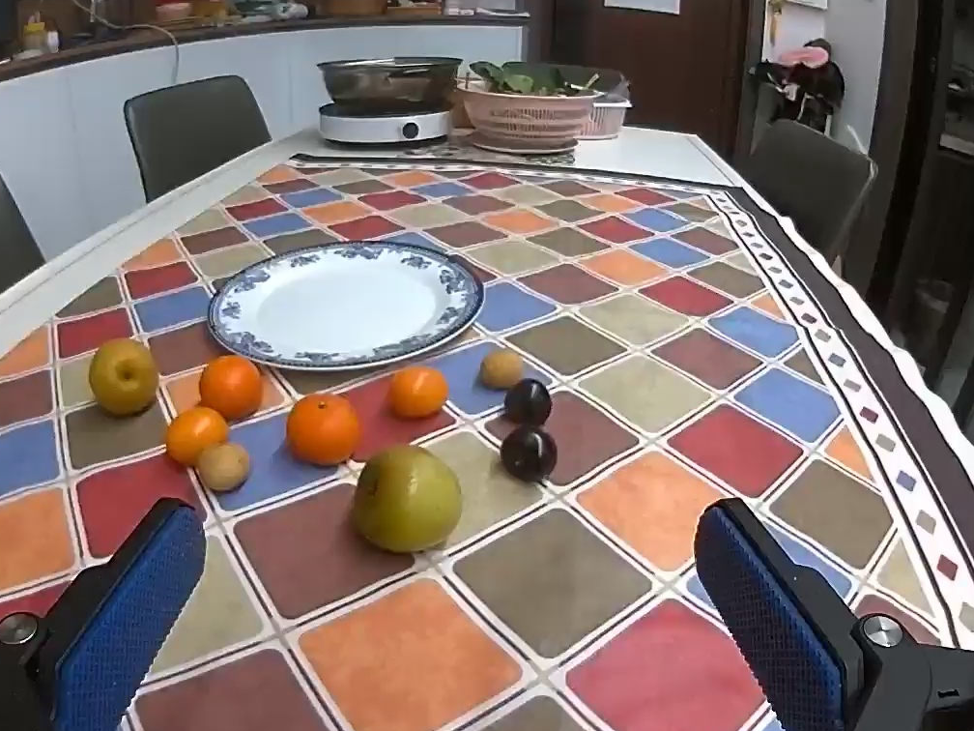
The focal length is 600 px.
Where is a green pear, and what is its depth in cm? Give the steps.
Position in the image: (408, 497)
Edges: (395, 553), (422, 447)
Apparent size = √((422 − 395)² + (553 − 447)²) = 109 px
Actual size ≈ 4.8 cm
Depth = focal length × actual size ÷ apparent size = 600 × 4.8 ÷ 109 = 26.4 cm
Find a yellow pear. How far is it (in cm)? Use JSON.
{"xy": [122, 375], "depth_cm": 32.5}
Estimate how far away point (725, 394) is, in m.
0.371
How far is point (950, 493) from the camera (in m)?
0.267
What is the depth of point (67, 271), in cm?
54.6
